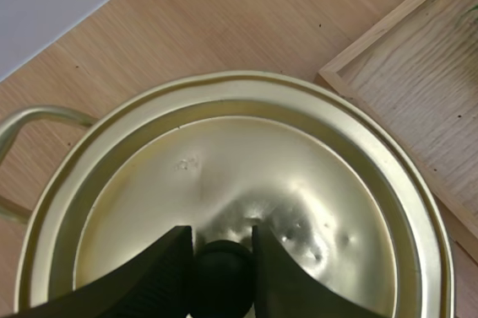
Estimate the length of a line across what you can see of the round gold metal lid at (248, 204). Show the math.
Real size ~ 16.1 cm
Endpoints: (52, 179), (443, 229)
Size in pixels = sqrt((443 - 52)**2 + (229 - 179)**2) = 394 px
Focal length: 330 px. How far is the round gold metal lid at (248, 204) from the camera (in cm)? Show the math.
Distance = focal length * real size / size in pixels = 330 * 16.1 / 394 = 13.5 cm
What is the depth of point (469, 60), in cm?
20.9
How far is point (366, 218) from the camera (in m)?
0.13
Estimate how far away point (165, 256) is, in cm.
9.6
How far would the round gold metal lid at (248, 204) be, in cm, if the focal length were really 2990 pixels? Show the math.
Distance = focal length * real size / size in pixels = 2990 * 16.1 / 394 = 122.2 cm
